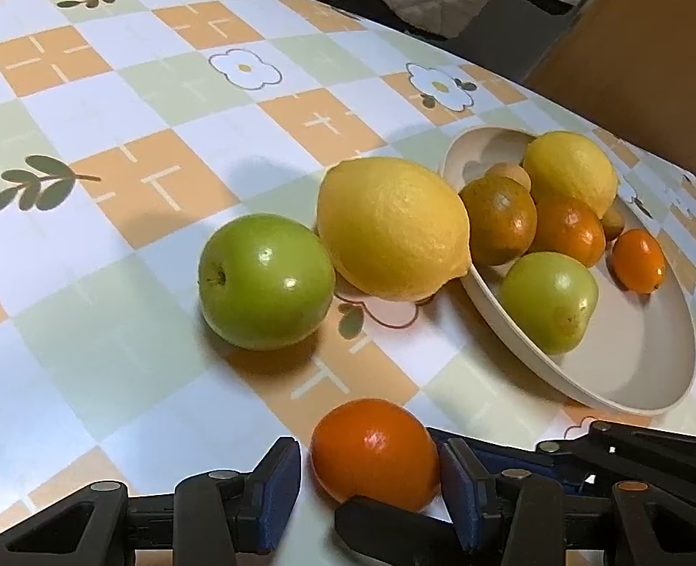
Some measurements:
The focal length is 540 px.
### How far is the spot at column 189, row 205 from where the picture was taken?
0.216 m

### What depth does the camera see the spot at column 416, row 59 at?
0.392 m

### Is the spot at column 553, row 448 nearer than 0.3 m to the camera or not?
Yes

